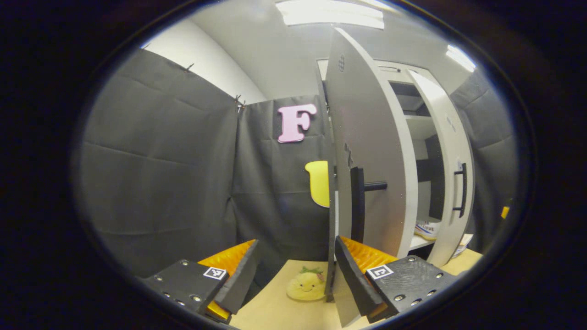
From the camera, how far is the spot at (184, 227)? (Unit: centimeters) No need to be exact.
Approximately 55 cm.

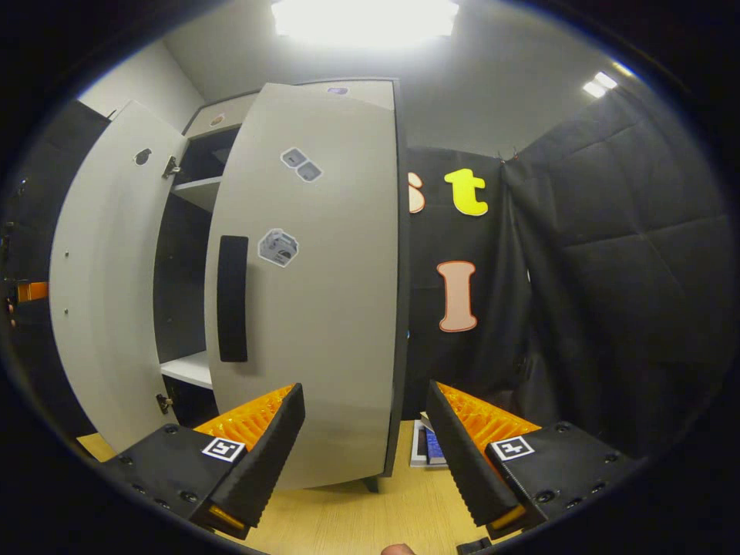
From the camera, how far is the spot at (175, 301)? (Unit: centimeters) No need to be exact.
Approximately 43 cm.

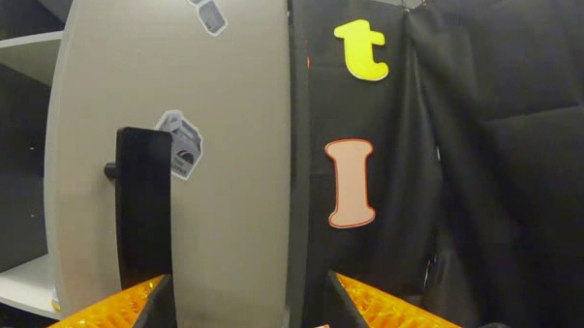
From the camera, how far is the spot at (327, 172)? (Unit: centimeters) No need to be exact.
Approximately 95 cm.

